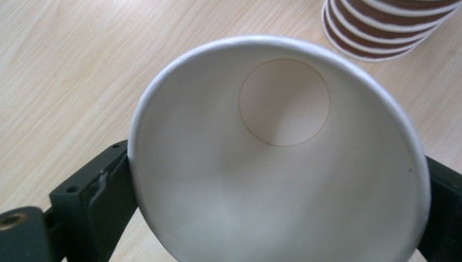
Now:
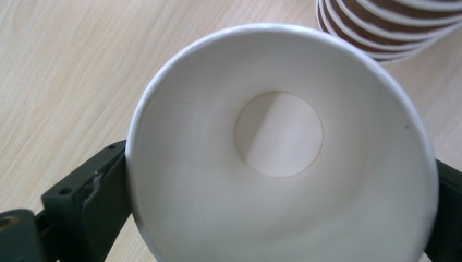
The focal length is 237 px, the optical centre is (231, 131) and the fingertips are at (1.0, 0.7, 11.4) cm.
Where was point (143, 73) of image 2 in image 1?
[168, 56]
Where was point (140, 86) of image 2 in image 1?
[163, 66]
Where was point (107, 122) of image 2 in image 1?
[129, 96]
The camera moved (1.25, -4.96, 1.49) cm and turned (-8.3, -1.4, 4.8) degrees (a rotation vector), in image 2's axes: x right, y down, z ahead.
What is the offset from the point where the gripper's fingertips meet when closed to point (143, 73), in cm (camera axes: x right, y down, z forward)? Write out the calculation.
Same point in image 1: (168, 56)
Lens distortion: small
Without the rotation = (168, 56) rotated by (8.3, 1.4, -4.8) degrees = (163, 23)
Parallax in y = 23 - 73 = -50 px
Pixels from centre = 23 - 131 = -108 px
Depth = (focal length × move down - pixels from centre × move ahead) / parallax = (237 × (-4.96) - (-108) × 1.49) / (-50) = (-1175.52 - (-160.92)) / (-50) = -1014.6 / (-50) = 20.3 cm
Right of the camera = (x - centre x) × depth / focal length = (143 - 231) × 20.3 / 237 = -7.5 cm
Down from the camera = (y - centre y) × depth / focal length = (73 - 131) × 20.3 / 237 = -5.0 cm
From the fingertips = (right, down, depth) - fingertips = (-7.5, -5.0, 20.3) - (1.0, 0.7, 11.4) = (-8.5, -5.7, 8.9) cm
Between the fingers? no
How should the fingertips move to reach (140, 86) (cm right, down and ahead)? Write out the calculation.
Same point in image 1: (163, 66)
Lens distortion: small
Without the rotation = (163, 66) rotated by (8.3, 1.4, -4.8) degrees = (159, 34)
Parallax in y = 34 - 86 = -52 px
Pixels from centre = 34 - 131 = -97 px
Depth = (focal length × move down - pixels from centre × move ahead) / parallax = (237 × (-4.96) - (-97) × 1.49) / (-52) = (-1175.52 - (-144.53)) / (-52) = -1030.99 / (-52) = 19.8 cm
Right of the camera = (x - centre x) × depth / focal length = (140 - 231) × 19.8 / 237 = -7.6 cm
Down from the camera = (y - centre y) × depth / focal length = (86 - 131) × 19.8 / 237 = -3.8 cm
From the fingertips = (right, down, depth) - fingertips = (-7.6, -3.8, 19.8) - (1.0, 0.7, 11.4) = (-8.6, -4.5, 8.4) cm
Between the fingers? no
